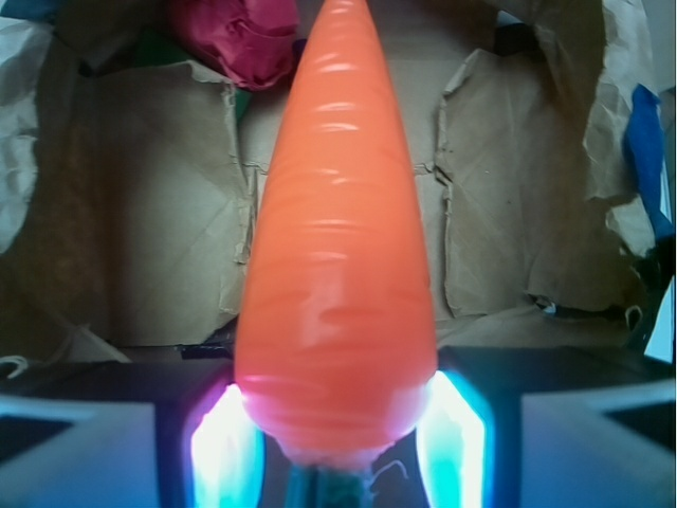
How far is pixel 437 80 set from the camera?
7.54 inches

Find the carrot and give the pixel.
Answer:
(337, 254)

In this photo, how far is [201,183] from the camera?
7.30 inches

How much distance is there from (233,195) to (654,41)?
0.185 meters

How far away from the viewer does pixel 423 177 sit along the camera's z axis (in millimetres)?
191

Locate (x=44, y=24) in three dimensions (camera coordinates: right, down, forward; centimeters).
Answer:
(-8.0, -6.7, 8.8)

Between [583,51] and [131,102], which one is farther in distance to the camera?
[131,102]

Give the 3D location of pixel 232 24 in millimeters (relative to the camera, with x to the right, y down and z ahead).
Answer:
(-43, -112, 160)

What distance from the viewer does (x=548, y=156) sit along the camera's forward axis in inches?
7.48

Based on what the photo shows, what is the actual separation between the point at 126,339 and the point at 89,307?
2.6cm

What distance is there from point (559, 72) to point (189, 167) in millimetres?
193

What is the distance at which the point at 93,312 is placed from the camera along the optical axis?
0.175 m

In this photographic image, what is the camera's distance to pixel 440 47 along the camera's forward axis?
0.626 feet

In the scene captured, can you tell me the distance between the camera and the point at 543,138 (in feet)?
0.621

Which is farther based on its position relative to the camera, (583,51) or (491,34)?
(491,34)

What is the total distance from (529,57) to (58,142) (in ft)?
0.843

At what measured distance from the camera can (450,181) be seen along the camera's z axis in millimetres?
190
